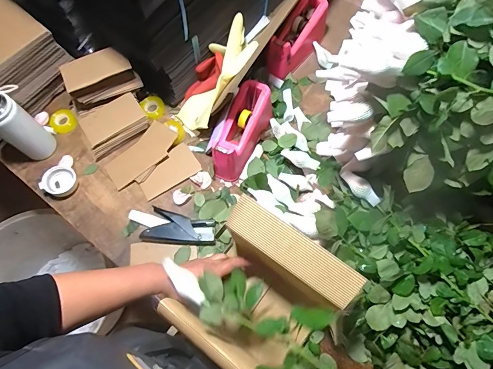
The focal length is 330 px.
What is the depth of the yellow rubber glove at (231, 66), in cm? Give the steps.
Edges: (243, 16), (179, 119)
Actual span ≈ 28.2 cm
Apparent span = √((243 − 179)² + (119 − 16)²) = 121 px
Distance from the camera = focal length × actual span ÷ apparent span = 330 × 28.2 ÷ 121 = 76.9 cm
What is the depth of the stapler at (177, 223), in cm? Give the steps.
Edges: (139, 234), (214, 243)
Actual span ≈ 15.6 cm
Apparent span = √((214 − 139)² + (243 − 234)²) = 76 px
Distance from the camera = focal length × actual span ÷ apparent span = 330 × 15.6 ÷ 76 = 67.7 cm
